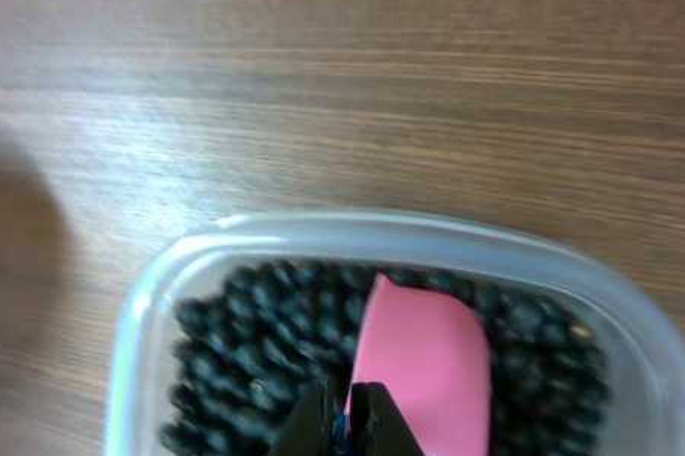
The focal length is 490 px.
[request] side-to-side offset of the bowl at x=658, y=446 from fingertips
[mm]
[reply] 110 mm to the right
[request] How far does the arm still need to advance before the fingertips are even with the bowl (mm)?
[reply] 53 mm
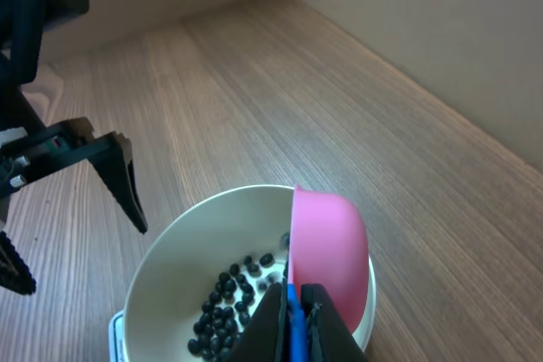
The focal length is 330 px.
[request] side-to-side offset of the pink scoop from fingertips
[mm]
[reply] 11 mm to the right
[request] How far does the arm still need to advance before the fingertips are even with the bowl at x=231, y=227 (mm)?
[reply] 172 mm
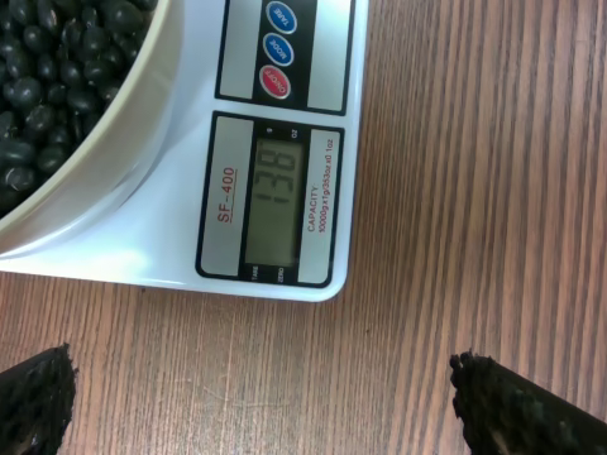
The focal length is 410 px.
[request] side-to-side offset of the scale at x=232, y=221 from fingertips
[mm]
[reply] 17 mm to the left
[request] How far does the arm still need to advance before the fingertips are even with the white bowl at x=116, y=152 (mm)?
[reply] 28 mm
